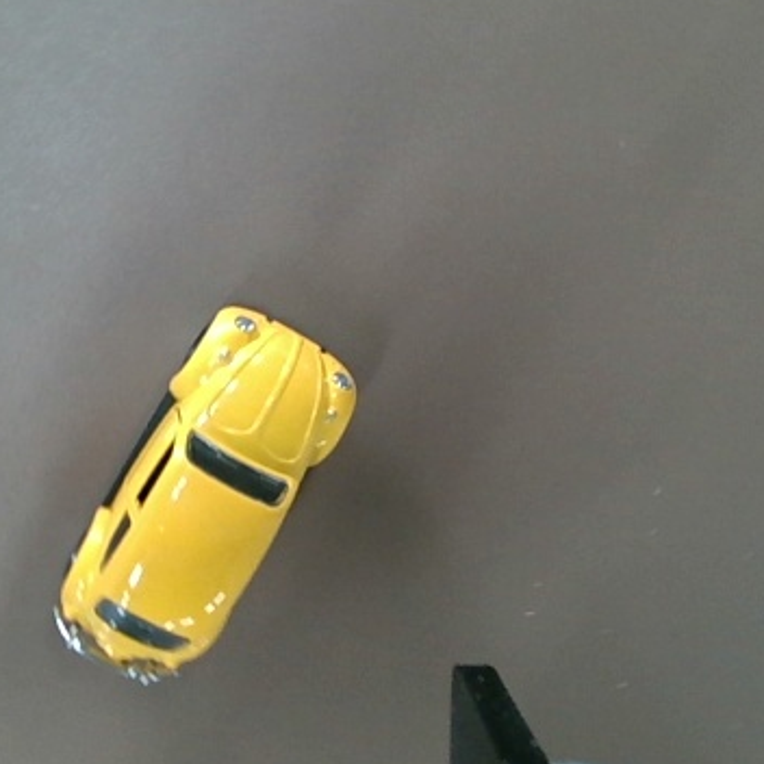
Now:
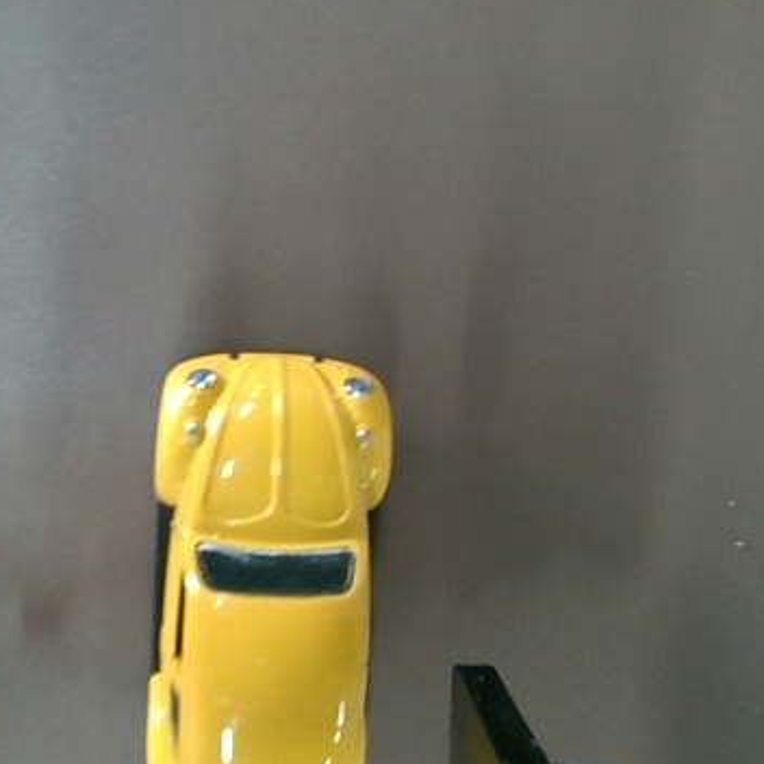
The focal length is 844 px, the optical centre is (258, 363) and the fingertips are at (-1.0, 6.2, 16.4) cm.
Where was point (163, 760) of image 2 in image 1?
[85, 568]
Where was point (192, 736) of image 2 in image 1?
[121, 556]
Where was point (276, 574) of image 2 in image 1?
[234, 474]
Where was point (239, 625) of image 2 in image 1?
[196, 494]
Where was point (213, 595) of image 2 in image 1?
[188, 467]
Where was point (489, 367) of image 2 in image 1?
[429, 411]
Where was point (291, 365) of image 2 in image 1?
[305, 346]
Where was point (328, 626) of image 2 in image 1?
[250, 523]
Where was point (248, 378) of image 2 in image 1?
[274, 340]
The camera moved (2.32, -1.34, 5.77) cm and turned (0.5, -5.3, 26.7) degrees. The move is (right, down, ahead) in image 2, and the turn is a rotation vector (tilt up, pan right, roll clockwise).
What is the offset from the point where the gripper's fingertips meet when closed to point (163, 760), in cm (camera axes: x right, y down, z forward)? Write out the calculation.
Match in image 1: (85, 568)
Lens distortion: small
With the camera's turn undone = (85, 568) rotated by (-0.5, 5.3, -26.7) degrees = (273, 611)
Shift in y = 611 - 760 = -149 px
Pixels from centre = 611 - 363 = 248 px
Depth = (focal length * move down - pixels from centre * move ahead) / shift = (844 * (-1.34) - 248 * 5.77) / (-149) = (-1130.96 - 1430.96) / (-149) = -2561.92 / (-149) = 17.2 cm
Right of the camera = (x - centre x) * depth / focal length = (163 - 258) * 17.2 / 844 = -1.9 cm
Down from the camera = (y - centre y) * depth / focal length = (760 - 363) * 17.2 / 844 = 8.1 cm
Offset = (right, down, depth) - fingertips = (-1.9, 8.1, 17.2) - (-1.0, 6.2, 16.4) = (-0.9, 1.9, 0.8) cm
If I closed now, would that point be between the fingertips? no
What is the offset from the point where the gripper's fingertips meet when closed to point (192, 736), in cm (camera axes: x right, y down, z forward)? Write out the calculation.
Match in image 1: (121, 556)
Lens distortion: small
With the camera's turn undone = (121, 556) rotated by (-0.5, 5.3, -26.7) degrees = (299, 585)
Shift in y = 585 - 736 = -151 px
Pixels from centre = 585 - 363 = 222 px
Depth = (focal length * move down - pixels from centre * move ahead) / shift = (844 * (-1.34) - 222 * 5.77) / (-151) = (-1130.96 - 1280.94) / (-151) = -2411.9 / (-151) = 16.0 cm
Right of the camera = (x - centre x) * depth / focal length = (192 - 258) * 16.0 / 844 = -1.3 cm
Down from the camera = (y - centre y) * depth / focal length = (736 - 363) * 16.0 / 844 = 7.1 cm
Offset = (right, down, depth) - fingertips = (-1.3, 7.1, 16.0) - (-1.0, 6.2, 16.4) = (-0.3, 0.9, -0.4) cm
If I closed now, would that point be between the fingertips? yes
